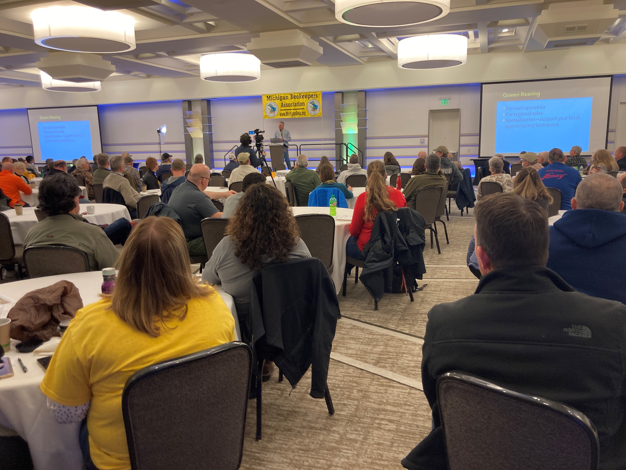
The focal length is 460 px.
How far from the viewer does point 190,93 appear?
15188 mm

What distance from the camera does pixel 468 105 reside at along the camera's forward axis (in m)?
13.3

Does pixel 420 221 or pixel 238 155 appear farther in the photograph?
pixel 238 155

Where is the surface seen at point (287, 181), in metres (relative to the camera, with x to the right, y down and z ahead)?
(-0.39, -0.82, 6.95)

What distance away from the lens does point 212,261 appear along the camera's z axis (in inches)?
99.1

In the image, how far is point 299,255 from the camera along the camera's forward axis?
8.11ft

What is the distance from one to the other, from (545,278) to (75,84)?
44.4ft

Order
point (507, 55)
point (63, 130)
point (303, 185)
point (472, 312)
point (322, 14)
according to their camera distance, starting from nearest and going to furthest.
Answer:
point (472, 312) → point (303, 185) → point (322, 14) → point (507, 55) → point (63, 130)

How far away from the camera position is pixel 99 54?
412 inches

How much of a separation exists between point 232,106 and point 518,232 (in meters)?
15.3

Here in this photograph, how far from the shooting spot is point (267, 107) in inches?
573

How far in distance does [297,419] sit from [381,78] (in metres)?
12.3

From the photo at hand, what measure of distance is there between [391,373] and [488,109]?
1145 centimetres

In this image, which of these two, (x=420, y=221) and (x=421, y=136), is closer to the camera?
(x=420, y=221)

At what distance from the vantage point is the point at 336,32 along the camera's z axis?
9.10 meters

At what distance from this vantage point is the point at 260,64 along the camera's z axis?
12.0 m

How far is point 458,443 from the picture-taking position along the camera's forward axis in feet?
3.87

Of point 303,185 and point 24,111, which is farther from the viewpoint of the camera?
point 24,111

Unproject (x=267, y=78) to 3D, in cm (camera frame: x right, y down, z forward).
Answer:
(-142, -494, 1442)

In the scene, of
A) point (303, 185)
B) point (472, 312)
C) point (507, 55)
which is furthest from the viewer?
point (507, 55)

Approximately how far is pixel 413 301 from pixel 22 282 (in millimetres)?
3191

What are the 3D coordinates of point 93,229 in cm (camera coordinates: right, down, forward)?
(-135, -3, 281)

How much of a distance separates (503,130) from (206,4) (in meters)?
8.96
